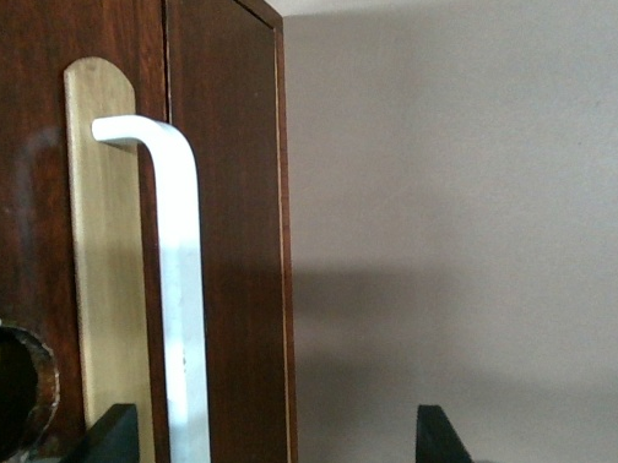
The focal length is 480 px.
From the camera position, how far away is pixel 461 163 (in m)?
0.261

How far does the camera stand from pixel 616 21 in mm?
231

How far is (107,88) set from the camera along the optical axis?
164 mm

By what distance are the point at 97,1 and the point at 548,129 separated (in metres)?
0.212

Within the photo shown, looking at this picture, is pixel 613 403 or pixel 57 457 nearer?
pixel 57 457

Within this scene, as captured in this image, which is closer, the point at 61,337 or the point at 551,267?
the point at 61,337

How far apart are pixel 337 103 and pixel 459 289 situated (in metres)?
0.130

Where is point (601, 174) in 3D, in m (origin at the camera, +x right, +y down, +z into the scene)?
(0.144, -0.028, 0.235)

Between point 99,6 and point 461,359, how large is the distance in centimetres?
23.9

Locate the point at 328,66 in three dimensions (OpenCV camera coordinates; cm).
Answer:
(1.1, -9.9, 29.0)

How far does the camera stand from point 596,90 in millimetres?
235

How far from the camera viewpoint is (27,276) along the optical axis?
136 millimetres

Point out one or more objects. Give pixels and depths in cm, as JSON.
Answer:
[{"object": "handle", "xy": [182, 320], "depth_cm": 15.0}]

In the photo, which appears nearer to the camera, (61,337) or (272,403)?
(61,337)

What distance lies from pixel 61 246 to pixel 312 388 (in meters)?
0.198

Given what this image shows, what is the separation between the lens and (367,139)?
28.1 centimetres

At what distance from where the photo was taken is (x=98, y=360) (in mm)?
155

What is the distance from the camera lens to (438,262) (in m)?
0.267
